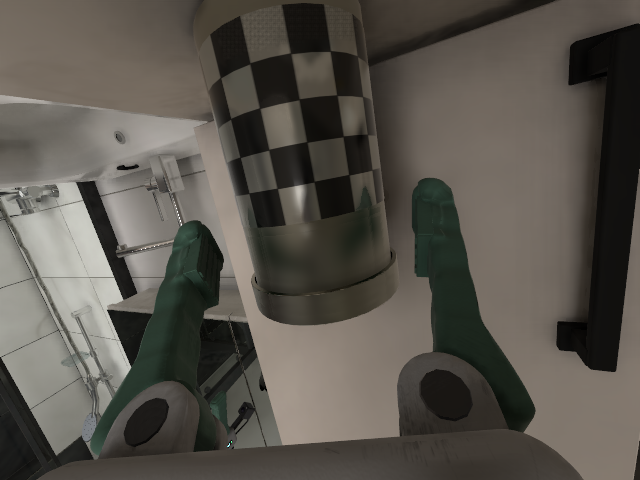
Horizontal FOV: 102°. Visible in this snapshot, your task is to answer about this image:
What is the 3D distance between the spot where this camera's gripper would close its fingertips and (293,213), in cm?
2.5

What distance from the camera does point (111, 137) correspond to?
0.547m

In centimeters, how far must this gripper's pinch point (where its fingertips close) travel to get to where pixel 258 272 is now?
3.7

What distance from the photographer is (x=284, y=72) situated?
9.8 centimetres

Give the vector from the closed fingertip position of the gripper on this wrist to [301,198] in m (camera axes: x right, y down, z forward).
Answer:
(-0.003, -0.009, -0.026)

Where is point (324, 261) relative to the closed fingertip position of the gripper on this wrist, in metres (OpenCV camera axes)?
(0.007, 0.018, -0.019)

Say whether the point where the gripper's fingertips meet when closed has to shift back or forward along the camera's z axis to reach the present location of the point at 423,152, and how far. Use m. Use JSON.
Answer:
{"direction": "forward", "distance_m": 0.046}

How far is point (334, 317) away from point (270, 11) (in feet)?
0.399

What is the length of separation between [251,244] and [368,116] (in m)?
0.082

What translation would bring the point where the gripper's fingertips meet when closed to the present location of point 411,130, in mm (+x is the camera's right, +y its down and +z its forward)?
(68, -67, 45)

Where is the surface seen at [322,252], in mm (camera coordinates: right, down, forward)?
(1, 5, 115)

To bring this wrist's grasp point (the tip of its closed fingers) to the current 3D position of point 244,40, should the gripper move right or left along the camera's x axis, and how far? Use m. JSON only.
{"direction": "left", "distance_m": 0.023}

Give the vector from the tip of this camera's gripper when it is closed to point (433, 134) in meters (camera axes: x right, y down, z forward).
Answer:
(0.081, -0.063, 0.041)

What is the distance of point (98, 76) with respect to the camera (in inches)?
5.55

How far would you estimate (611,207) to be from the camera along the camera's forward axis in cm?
13.0

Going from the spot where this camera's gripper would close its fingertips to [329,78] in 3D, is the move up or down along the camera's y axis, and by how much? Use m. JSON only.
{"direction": "up", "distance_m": 0.054}

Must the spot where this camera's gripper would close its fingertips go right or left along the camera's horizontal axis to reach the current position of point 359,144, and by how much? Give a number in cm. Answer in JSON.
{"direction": "right", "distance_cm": 2.2}

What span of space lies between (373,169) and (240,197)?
6.4cm

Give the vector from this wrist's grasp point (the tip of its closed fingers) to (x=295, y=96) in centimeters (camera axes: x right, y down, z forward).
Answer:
(-0.4, -4.6, -3.6)

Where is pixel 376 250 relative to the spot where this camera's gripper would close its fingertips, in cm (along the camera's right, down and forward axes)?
(3.2, 1.4, -0.8)
